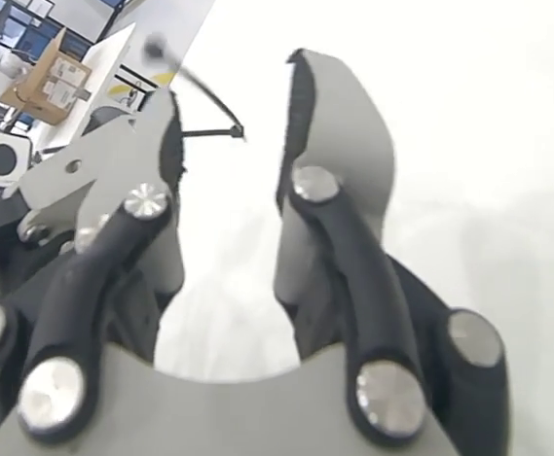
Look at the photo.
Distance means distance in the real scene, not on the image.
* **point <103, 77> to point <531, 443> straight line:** 1.465 metres.
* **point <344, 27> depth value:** 0.310 metres.
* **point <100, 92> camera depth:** 1.352 metres.
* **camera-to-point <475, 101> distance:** 0.211 metres.
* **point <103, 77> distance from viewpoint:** 1.353 metres.
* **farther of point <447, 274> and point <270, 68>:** Point <270, 68>.
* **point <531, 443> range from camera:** 0.166 metres.
